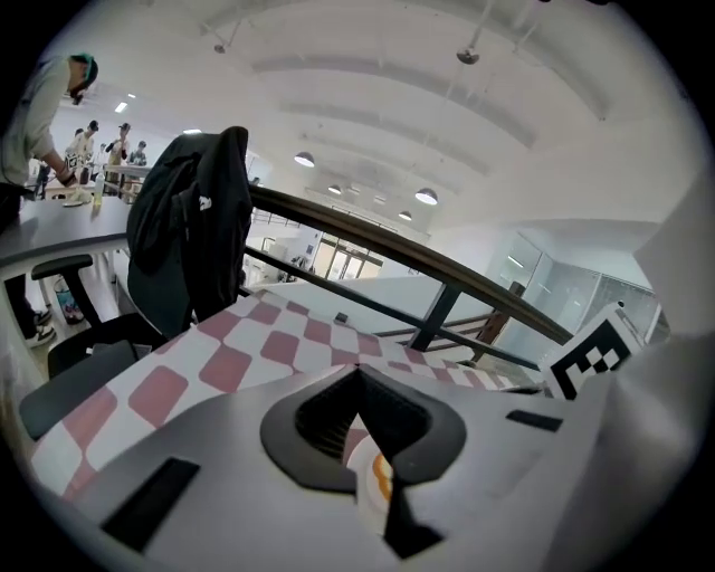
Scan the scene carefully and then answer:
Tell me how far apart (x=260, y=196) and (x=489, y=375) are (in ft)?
3.230

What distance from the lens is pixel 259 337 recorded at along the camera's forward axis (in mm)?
289

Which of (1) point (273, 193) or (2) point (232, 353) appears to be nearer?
(2) point (232, 353)

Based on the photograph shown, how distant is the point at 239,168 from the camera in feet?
0.936

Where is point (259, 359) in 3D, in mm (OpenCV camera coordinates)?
(-163, 126, 247)

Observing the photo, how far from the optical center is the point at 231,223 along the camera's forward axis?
0.957ft

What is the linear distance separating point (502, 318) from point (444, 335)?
201.5 centimetres

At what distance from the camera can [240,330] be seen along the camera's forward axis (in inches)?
11.12

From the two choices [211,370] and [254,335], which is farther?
[254,335]

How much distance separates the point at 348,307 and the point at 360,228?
1738mm

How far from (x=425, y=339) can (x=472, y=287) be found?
0.747ft

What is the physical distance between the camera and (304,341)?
0.334 meters

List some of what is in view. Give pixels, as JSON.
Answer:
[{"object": "orange crust", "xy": [382, 479]}]

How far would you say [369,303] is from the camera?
553mm

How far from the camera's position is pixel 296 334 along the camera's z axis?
0.342m

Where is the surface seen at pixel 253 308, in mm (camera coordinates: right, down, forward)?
(-242, 57, 356)

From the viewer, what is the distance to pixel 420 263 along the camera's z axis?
46.8cm
